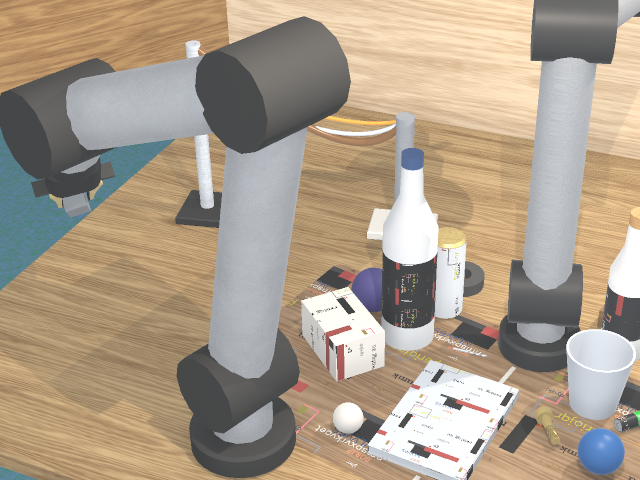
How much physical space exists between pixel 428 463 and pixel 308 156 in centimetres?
83.0

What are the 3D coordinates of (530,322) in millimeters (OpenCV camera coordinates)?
(289, 113, 1519)

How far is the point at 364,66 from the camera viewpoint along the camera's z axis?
217.1 centimetres

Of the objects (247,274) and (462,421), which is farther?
(462,421)

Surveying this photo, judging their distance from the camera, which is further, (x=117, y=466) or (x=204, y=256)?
(x=204, y=256)

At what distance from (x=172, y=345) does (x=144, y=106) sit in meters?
0.563

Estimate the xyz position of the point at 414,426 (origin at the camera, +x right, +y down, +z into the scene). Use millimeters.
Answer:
(122, 242, 1432)

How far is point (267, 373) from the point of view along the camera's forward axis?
4.382ft

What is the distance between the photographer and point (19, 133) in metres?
1.207

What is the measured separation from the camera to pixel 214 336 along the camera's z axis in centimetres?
129.6

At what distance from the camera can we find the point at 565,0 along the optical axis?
4.265 ft

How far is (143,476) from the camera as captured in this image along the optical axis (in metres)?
1.388

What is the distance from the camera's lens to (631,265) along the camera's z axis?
1469mm

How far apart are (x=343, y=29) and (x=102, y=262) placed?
697 millimetres

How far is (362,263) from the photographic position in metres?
1.769

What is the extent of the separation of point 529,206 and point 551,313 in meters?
0.153

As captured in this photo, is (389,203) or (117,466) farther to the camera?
(389,203)
